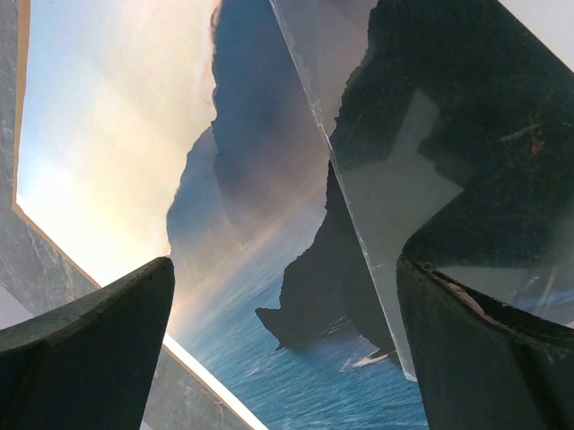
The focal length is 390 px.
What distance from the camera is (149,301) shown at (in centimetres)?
12.0

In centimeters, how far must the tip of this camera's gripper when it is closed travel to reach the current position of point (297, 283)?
4.0

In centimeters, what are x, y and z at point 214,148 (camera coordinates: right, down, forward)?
(-3.1, -2.9, 16.8)

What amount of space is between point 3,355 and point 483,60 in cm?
12.6

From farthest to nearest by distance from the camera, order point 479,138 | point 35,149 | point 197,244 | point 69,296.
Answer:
point 69,296
point 35,149
point 197,244
point 479,138

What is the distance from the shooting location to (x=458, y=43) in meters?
0.106

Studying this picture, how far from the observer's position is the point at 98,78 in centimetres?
18.1

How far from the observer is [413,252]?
0.147 meters

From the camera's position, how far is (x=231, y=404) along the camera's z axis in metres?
0.285

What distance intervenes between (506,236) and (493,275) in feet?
0.056

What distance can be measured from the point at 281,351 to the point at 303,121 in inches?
5.44

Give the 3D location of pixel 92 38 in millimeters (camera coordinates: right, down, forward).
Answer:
(-86, -78, 171)

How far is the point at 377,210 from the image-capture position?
14.5 centimetres

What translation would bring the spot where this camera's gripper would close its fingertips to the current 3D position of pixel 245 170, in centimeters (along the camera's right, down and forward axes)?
(-1.6, -3.8, 1.7)

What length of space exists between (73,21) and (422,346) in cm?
19.4

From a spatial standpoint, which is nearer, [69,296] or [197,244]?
[197,244]

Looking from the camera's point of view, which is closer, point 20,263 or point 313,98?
point 313,98

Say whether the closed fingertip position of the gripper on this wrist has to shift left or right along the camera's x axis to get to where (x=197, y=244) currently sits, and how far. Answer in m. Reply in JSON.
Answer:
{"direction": "left", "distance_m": 0.046}

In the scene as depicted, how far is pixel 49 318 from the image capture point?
0.288 ft

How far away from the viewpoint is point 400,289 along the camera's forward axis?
14.3cm

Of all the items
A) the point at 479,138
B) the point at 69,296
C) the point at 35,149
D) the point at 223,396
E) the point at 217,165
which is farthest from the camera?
the point at 69,296

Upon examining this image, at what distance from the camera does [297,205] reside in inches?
6.40

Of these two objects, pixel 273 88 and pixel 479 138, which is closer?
pixel 479 138

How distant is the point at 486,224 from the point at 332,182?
5.5 centimetres

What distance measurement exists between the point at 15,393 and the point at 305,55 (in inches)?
4.61

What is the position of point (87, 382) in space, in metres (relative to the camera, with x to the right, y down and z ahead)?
(-0.044, 0.037, 0.084)

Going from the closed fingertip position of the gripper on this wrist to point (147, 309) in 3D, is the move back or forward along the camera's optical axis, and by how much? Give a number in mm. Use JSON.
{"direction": "back", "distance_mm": 30}
